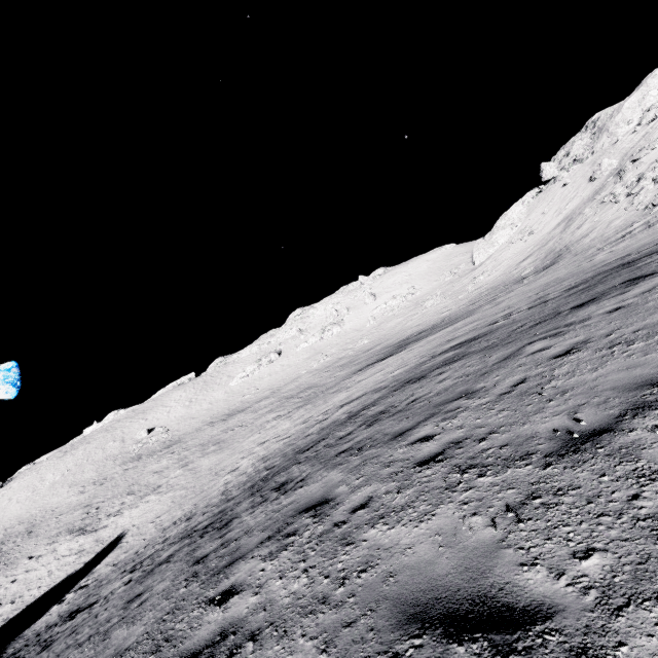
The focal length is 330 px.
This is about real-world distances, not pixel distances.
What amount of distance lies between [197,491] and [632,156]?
5687 cm

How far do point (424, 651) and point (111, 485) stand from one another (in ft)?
171

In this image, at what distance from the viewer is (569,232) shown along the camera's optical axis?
126 feet

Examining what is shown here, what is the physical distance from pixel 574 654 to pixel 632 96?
6595 cm

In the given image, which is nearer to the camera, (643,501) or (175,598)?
(643,501)

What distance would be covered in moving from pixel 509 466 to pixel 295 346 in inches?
2789

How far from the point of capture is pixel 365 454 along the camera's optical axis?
24.6 ft

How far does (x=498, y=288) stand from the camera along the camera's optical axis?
39656mm

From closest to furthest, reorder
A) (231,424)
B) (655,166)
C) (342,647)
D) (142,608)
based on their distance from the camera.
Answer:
(342,647)
(142,608)
(655,166)
(231,424)

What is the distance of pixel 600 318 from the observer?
329 inches

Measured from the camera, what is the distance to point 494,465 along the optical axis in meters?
4.26

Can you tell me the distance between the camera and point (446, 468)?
15.8ft

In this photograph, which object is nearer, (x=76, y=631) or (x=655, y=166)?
(x=76, y=631)

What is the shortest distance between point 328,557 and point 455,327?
22770 mm

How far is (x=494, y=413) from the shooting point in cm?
595

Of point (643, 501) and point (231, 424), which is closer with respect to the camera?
point (643, 501)

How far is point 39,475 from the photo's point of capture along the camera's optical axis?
199ft

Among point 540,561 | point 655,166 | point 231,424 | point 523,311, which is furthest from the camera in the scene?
point 231,424

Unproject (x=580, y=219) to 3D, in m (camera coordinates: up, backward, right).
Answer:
(12.75, -38.31, 29.27)

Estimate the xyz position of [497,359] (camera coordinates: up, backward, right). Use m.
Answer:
(-0.88, -9.54, 4.87)

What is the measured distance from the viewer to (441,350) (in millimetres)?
17203

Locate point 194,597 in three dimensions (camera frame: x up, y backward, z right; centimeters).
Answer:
(-433, -529, -216)

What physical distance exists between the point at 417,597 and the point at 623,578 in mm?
1516
